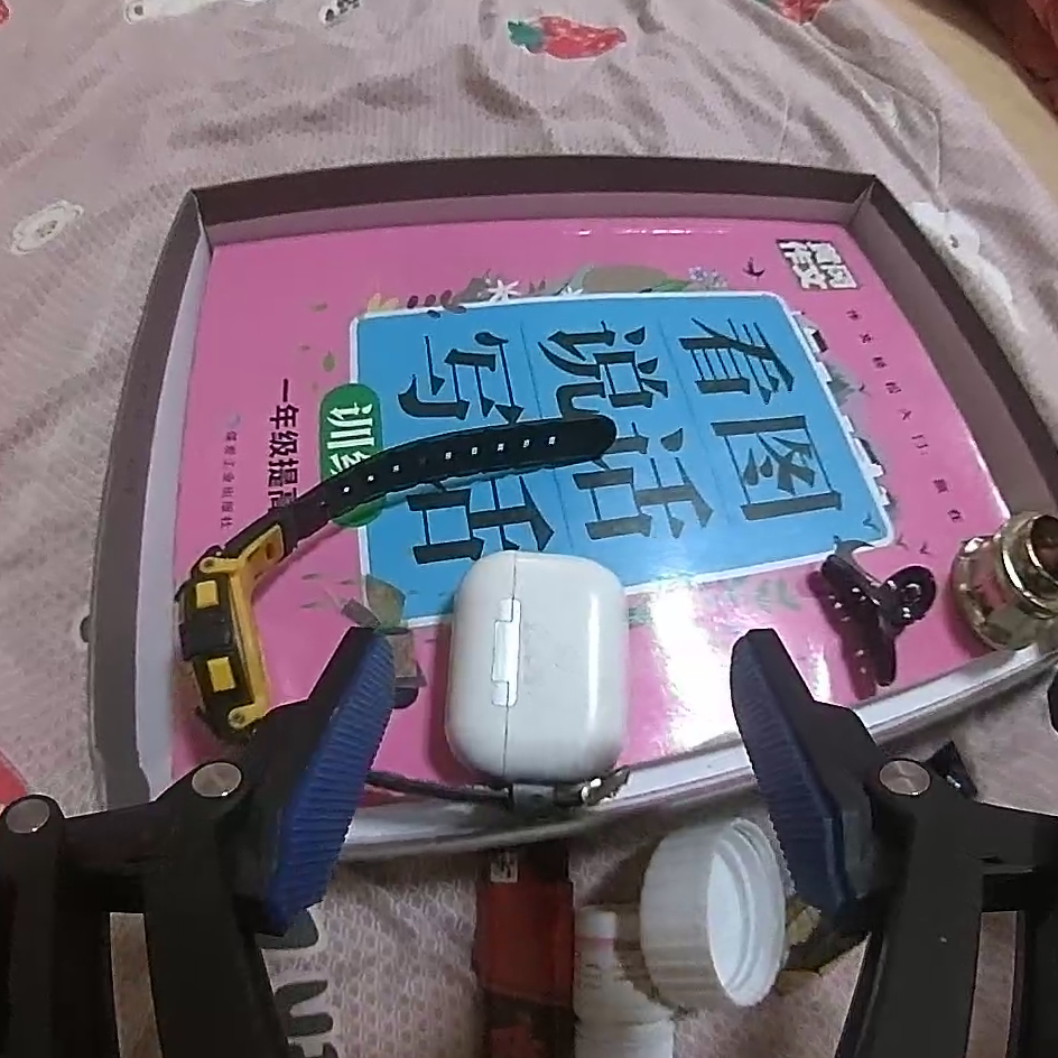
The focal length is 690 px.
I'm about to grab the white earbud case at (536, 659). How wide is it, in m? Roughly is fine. 0.04 m
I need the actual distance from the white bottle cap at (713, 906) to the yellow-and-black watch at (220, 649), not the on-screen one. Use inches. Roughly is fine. 5 in
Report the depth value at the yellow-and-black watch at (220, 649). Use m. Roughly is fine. 0.13 m
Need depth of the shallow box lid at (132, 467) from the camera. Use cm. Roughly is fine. 17 cm
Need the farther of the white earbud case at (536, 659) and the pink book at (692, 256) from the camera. the pink book
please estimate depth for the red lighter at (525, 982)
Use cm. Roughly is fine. 14 cm
